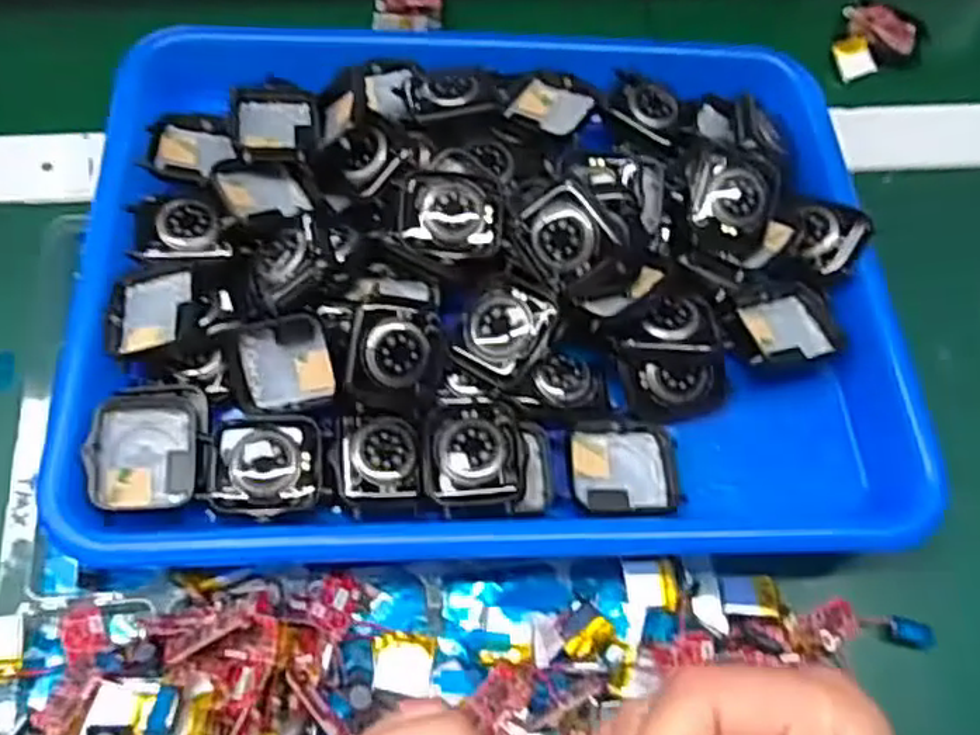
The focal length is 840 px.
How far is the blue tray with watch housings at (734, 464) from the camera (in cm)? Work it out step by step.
Opposite edges: (50, 383), (921, 383)
Real span ≈ 37.2 cm
Span in pixels = 921 - 50 = 871 px
Distance from the camera = focal length · real span / span in pixels = 840 · 37.2 / 871 = 35.9 cm
